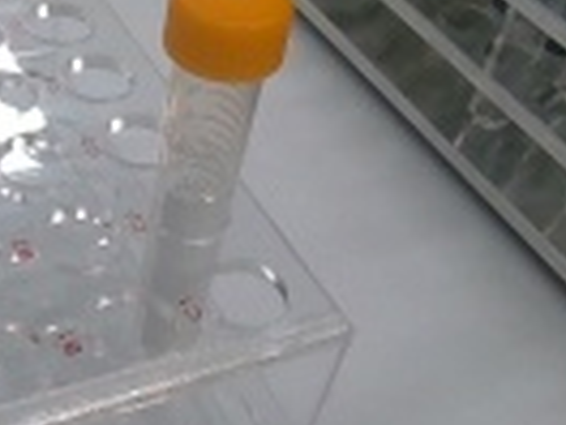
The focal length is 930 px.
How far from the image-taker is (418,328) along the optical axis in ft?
0.92

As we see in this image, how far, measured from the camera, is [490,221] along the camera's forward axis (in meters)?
0.33

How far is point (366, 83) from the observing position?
1.214 ft

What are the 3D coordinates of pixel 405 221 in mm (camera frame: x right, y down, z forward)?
(39, 3, 316)

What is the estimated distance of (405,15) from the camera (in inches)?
13.21

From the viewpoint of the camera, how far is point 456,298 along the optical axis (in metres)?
0.29

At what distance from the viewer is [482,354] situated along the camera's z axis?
278 mm

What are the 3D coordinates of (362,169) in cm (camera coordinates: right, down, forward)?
(2.6, -1.4, 33.0)

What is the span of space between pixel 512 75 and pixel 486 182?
0.117 feet

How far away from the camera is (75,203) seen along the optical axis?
0.614 ft

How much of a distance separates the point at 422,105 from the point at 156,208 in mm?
177

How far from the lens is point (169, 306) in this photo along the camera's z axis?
0.561 ft

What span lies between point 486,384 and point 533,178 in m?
0.07

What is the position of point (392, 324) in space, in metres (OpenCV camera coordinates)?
(0.031, 0.033, 0.279)

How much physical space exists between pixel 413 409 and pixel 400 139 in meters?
0.12

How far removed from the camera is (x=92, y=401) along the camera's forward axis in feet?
0.49

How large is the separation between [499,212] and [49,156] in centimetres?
17.0
